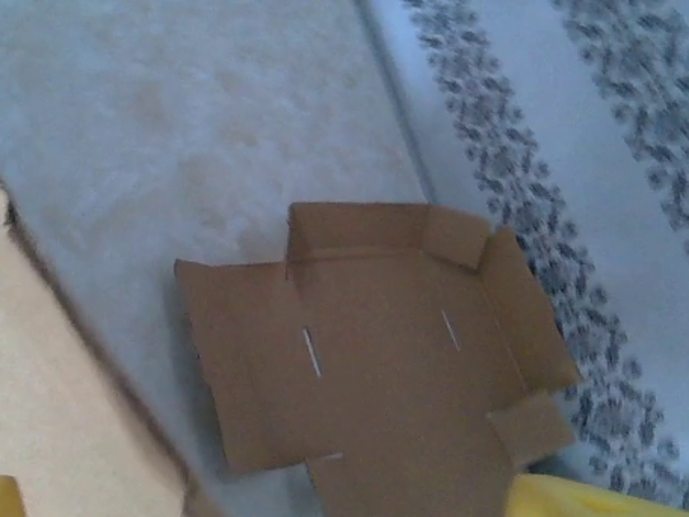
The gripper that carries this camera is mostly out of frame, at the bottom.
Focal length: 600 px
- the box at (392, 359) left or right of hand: right
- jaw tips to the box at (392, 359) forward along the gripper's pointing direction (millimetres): 329
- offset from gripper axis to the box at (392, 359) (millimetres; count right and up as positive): 103, -187
